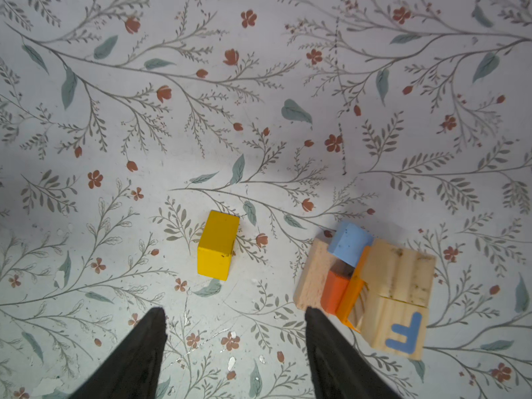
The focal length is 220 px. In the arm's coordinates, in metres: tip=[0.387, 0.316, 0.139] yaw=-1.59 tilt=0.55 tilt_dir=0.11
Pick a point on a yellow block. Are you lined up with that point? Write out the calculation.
Yellow block: at (214, 245)
Spot straight below the gripper: (243, 261)
Offset right in the image ≈ -0.023 m
Offset up in the image ≈ 0.017 m
Image right, in the arm's axes = (cos(yaw), sin(yaw)) = (cos(-1.59), sin(-1.59)) = (-0.019, -1.000)
Image up, in the arm's axes = (-sin(yaw), cos(yaw)) = (1.000, -0.019)
Move = offset right · image right + offset up · image up = -0.023 · (-0.019, -1.000) + 0.017 · (1.000, -0.019) = (0.017, 0.023) m
Goal = tip + move = (0.387, 0.316) + (0.017, 0.023) = (0.404, 0.339) m
Length of the move = √(0.017² + 0.023²) = 0.029 m
Lined up (within 0.02 m)? 0.029 ≥ 0.02, so no
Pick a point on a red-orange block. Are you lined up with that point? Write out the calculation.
Red-orange block: at (336, 284)
Spot straight below the gripper: (243, 261)
Offset right in the image ≈ 0.075 m
Offset up in the image ≈ -0.013 m
Image right, in the arm's axes = (cos(yaw), sin(yaw)) = (cos(-1.59), sin(-1.59)) = (-0.019, -1.000)
Image up, in the arm's axes = (-sin(yaw), cos(yaw)) = (1.000, -0.019)
Move = offset right · image right + offset up · image up = 0.075 · (-0.019, -1.000) + (-0.013) · (1.000, -0.019) = (-0.014, -0.075) m
Goal = tip + move = (0.387, 0.316) + (-0.014, -0.075) = (0.373, 0.241) m
Length of the move = √((-0.014)² + (-0.075)²) = 0.076 m
Lined up (within 0.02 m)? 0.076 ≥ 0.02, so no
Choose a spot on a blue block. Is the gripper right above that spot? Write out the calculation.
Blue block: at (351, 238)
Spot straight below the gripper: (243, 261)
Offset right in the image ≈ 0.089 m
Offset up in the image ≈ 0.023 m
Image right, in the arm's axes = (cos(yaw), sin(yaw)) = (cos(-1.59), sin(-1.59)) = (-0.019, -1.000)
Image up, in the arm's axes = (-sin(yaw), cos(yaw)) = (1.000, -0.019)
Move = offset right · image right + offset up · image up = 0.089 · (-0.019, -1.000) + 0.023 · (1.000, -0.019) = (0.021, -0.089) m
Goal = tip + move = (0.387, 0.316) + (0.021, -0.089) = (0.408, 0.227) m
Length of the move = √(0.021² + (-0.089)²) = 0.091 m
Lined up (within 0.02 m)? 0.091 ≥ 0.02, so no
